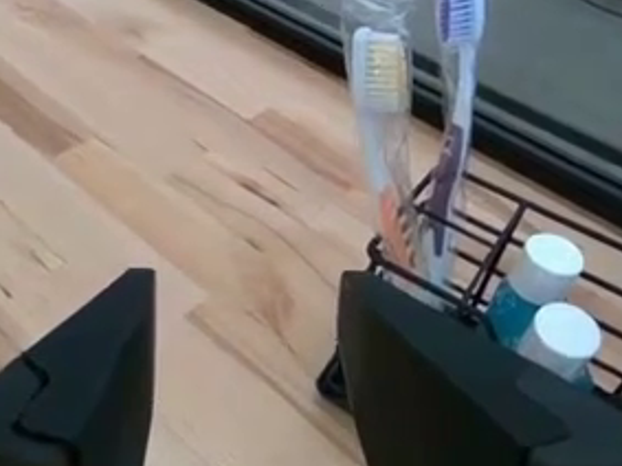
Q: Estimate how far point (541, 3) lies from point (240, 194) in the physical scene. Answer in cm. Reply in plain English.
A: About 247.6 cm, straight-line.
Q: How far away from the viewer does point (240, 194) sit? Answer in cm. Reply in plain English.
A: About 44.8 cm from the camera.
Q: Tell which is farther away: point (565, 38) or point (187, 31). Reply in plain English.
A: Farther: point (565, 38)
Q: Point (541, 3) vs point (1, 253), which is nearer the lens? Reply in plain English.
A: Point (1, 253) is closest.
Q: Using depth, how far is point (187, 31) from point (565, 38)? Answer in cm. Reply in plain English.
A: Somewhere around 216.8 cm.
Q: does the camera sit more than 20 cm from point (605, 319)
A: yes
